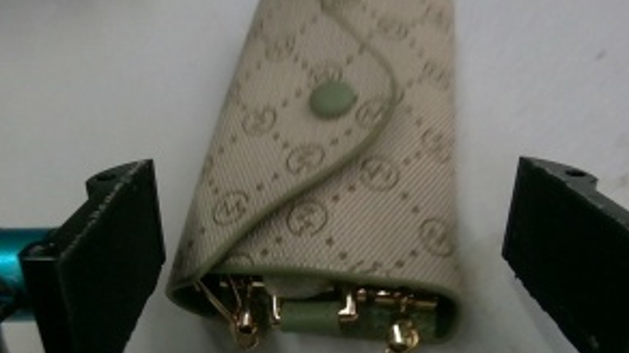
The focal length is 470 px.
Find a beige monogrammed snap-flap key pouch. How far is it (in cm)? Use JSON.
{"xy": [317, 250], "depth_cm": 9.0}
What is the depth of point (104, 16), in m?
0.193
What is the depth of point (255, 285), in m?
0.101
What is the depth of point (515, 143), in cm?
13.2
